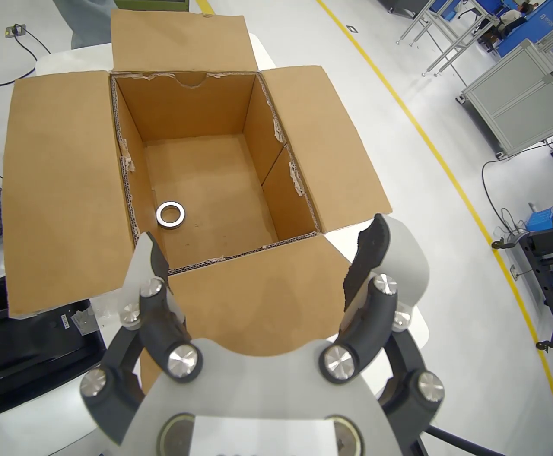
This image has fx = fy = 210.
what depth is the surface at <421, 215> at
Roughly 1478 mm
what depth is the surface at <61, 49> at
Roughly 1068 mm
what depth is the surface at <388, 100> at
Roughly 1841 mm
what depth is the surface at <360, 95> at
Roughly 1757 mm
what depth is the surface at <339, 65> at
Roughly 1829 mm
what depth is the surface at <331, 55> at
Roughly 1851 mm
